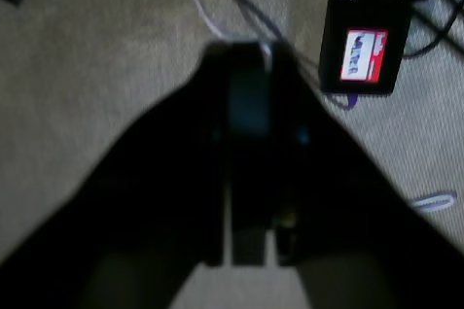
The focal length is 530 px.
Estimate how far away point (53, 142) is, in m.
0.86
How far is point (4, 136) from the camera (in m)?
0.85
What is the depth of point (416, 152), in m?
0.85
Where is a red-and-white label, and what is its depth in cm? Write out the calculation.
Pixel: (365, 41)
Edges: (359, 81), (367, 30)
Span in the image = √((367 − 359)² + (81 − 30)²) = 52 px
Actual span ≈ 6.6 cm
Distance = focal length × actual span ÷ span in the image = 530 × 6.6 ÷ 52 = 67.3 cm
